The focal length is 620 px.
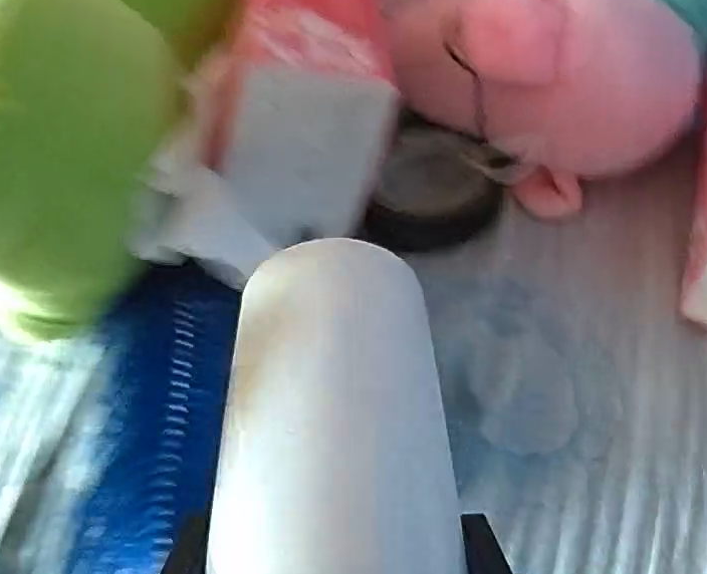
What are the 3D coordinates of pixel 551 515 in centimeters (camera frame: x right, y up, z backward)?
(5.7, -6.4, -16.1)

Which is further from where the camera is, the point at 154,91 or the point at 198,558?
the point at 154,91

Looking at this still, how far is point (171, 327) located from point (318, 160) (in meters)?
0.080

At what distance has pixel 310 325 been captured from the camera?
11.9cm

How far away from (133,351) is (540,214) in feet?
0.513

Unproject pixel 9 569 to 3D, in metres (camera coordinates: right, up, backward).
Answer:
(-0.127, -0.100, -0.184)

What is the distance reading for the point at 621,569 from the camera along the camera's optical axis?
0.482ft

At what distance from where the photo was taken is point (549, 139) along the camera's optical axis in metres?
0.203

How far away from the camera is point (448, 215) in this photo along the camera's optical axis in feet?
0.711

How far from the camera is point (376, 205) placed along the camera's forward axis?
0.721 ft

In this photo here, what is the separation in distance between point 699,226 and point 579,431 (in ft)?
0.271

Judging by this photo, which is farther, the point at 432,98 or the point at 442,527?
the point at 432,98

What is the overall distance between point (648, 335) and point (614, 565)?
0.252 ft

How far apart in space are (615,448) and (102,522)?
0.522 feet

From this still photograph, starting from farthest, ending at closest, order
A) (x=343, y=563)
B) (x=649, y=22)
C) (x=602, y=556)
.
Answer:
1. (x=649, y=22)
2. (x=602, y=556)
3. (x=343, y=563)

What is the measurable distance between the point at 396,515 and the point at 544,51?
0.159 meters

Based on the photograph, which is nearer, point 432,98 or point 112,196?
point 112,196

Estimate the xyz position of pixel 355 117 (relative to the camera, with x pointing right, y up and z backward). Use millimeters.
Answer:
(1, 49, -175)

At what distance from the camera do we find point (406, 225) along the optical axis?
8.57 inches

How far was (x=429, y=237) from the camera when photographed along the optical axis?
0.219 m

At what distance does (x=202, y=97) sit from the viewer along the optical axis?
0.580 feet

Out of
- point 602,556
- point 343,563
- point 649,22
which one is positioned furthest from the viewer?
point 649,22

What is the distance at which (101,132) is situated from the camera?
0.169 metres
